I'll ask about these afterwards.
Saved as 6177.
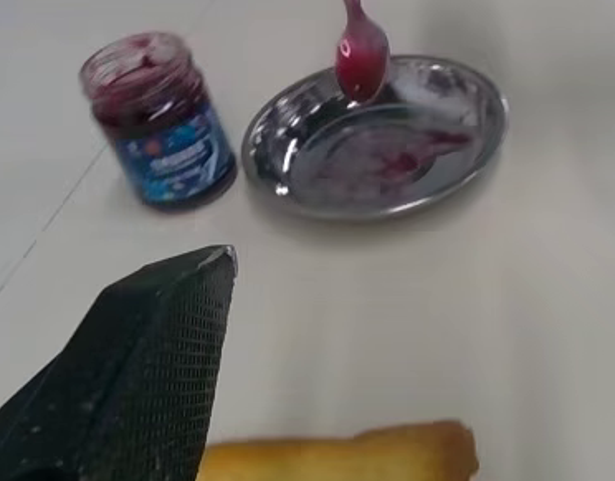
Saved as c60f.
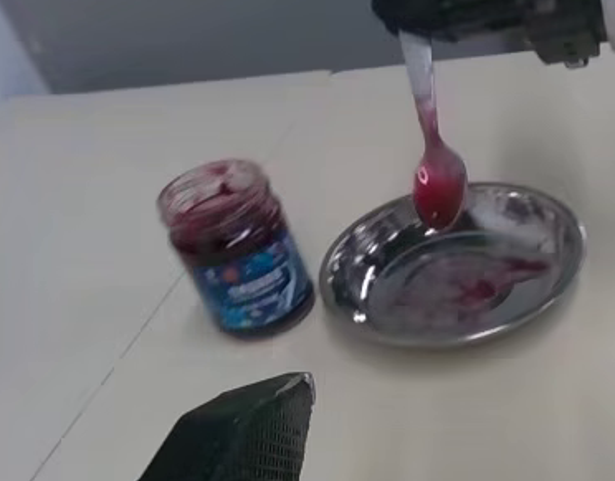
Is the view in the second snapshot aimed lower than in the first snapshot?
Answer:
No
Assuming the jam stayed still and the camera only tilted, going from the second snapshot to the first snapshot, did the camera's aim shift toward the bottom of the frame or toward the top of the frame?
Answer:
Toward the bottom of the frame
